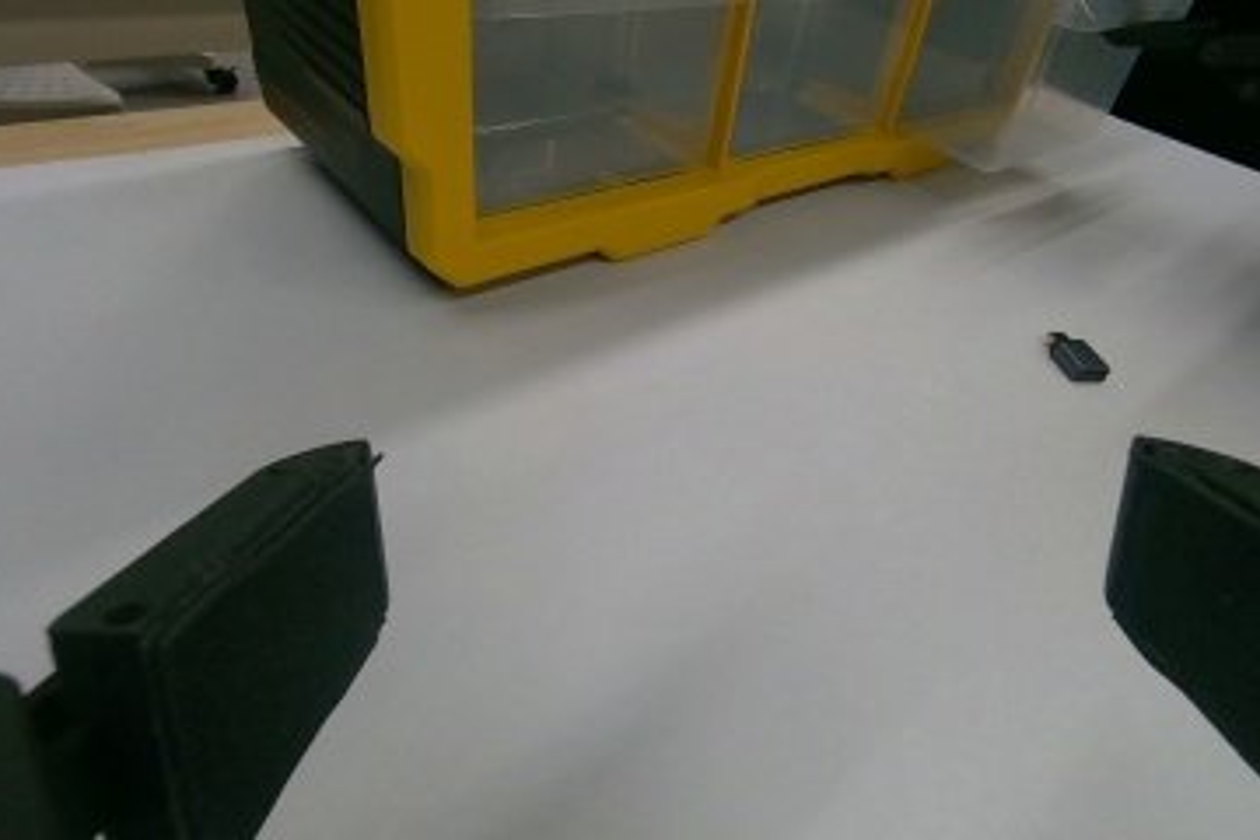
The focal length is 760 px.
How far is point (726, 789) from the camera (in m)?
0.15
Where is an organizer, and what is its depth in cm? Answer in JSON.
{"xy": [544, 131], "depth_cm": 25.9}
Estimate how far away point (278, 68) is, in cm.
28.5
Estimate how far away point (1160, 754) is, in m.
0.17
